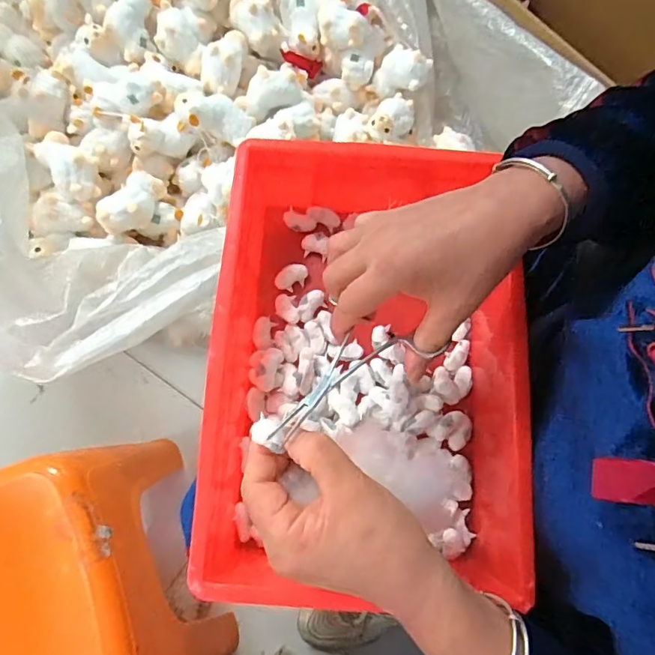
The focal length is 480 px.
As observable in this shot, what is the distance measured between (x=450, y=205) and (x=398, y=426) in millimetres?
209

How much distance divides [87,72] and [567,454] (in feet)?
3.01

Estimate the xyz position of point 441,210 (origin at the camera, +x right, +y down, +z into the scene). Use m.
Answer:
(0.072, -0.074, 0.305)

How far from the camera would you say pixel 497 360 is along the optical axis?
0.46m

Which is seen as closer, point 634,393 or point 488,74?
point 634,393

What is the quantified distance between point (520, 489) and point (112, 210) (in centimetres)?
71.9

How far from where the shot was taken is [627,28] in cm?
90.3

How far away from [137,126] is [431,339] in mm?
687

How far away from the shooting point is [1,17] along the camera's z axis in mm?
907

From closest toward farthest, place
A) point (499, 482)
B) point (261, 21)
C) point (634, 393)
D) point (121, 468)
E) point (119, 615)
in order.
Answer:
point (634, 393), point (499, 482), point (119, 615), point (121, 468), point (261, 21)

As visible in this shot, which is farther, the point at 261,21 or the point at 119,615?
the point at 261,21

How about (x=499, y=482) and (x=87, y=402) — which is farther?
(x=87, y=402)

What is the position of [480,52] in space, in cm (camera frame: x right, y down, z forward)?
(25.4, -45.8, 80.7)

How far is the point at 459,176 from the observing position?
43.6 centimetres

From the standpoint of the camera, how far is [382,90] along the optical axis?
0.92 meters

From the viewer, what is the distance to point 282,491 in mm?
280

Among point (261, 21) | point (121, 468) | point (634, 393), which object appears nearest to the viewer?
point (634, 393)

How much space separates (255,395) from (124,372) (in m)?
0.55

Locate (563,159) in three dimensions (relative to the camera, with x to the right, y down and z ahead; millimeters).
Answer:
(150, -107, 307)

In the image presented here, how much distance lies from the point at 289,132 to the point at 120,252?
1.123 ft

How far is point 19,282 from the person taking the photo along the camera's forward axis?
0.66 meters

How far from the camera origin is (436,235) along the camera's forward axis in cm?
28.8

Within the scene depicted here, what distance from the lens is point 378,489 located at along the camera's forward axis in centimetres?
27.6
